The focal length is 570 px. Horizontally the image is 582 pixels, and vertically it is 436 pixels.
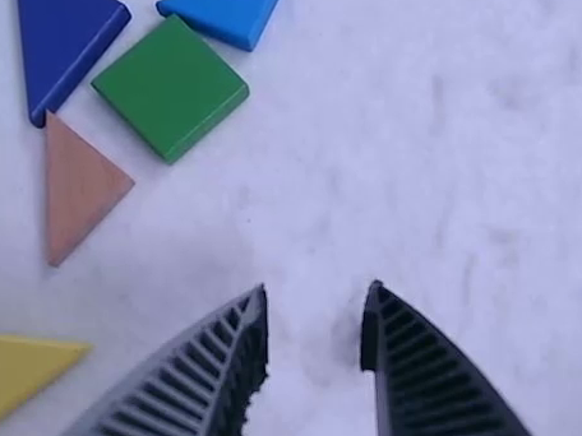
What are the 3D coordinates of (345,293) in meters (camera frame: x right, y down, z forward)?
(0.017, 0.023, 0.177)

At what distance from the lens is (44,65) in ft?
0.617

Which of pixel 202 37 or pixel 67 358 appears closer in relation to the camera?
pixel 67 358

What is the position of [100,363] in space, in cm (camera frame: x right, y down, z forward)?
(-5.7, 4.4, 17.5)

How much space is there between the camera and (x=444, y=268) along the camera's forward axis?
177mm

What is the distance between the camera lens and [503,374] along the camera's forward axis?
17.0cm

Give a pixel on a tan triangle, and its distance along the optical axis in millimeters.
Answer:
(77, 185), 180 millimeters

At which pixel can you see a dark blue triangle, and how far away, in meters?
[59,19], 0.191 meters

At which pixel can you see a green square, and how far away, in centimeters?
(170, 87), 18.4 centimeters

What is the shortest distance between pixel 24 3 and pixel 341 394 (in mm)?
163

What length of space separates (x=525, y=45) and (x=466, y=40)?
0.76 inches

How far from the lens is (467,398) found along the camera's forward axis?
0.314 ft

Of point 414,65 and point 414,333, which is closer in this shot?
point 414,333

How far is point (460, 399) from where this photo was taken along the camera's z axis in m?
0.096

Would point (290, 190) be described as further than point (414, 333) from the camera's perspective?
Yes

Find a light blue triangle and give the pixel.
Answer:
(230,1)

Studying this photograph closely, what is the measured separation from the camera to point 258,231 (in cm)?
18.2

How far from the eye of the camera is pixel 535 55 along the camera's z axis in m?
0.190

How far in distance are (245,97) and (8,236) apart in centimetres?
8.7

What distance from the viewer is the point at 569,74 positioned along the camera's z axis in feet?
0.617

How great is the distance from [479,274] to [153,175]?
0.351 ft
